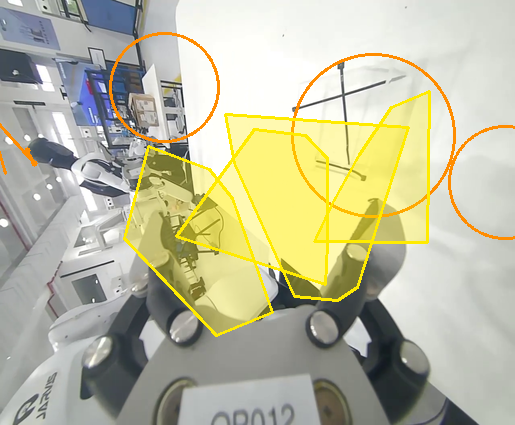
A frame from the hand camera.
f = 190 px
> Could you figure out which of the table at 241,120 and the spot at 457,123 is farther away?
The table at 241,120.
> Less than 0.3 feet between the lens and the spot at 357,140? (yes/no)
no
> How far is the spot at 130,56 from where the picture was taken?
It's 13.7 feet away.
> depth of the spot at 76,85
12.2 feet.
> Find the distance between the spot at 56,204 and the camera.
I'd say 15.5 feet.
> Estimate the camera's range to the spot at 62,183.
Looks like 15.5 feet.
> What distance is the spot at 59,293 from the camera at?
It's 14.5 feet away.
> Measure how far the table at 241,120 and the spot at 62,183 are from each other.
Just about 22.4 feet.
